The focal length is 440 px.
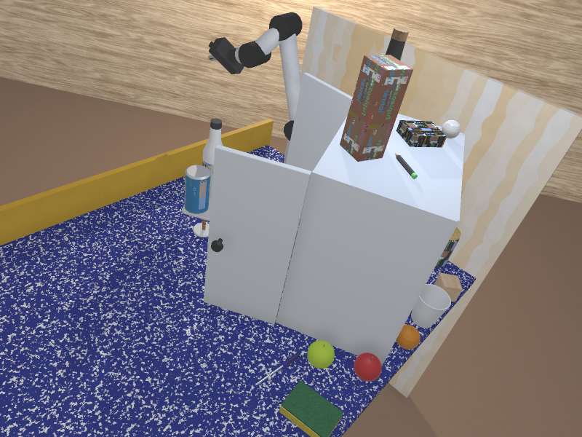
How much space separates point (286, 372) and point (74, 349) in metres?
0.470

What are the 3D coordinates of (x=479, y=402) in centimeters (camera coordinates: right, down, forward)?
(88.6, 86.5, 207.6)

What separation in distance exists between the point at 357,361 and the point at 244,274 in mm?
329

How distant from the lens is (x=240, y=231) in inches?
37.41

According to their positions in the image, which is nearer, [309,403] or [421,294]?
[309,403]

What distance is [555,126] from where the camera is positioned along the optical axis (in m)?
1.207

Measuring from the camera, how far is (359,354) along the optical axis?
107.3cm

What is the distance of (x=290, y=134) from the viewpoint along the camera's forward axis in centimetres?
150.2

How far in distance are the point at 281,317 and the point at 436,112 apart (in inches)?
32.82

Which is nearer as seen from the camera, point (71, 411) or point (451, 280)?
point (71, 411)

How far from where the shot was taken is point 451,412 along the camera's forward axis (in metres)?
2.010

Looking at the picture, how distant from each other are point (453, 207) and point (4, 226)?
3.564 ft

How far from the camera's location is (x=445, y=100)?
4.547 feet

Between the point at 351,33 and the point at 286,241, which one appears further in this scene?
the point at 351,33

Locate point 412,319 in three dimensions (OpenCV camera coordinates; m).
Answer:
(0.330, 0.274, 1.199)

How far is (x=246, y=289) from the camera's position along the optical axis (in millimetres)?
1054

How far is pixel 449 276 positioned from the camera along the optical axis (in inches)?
50.43
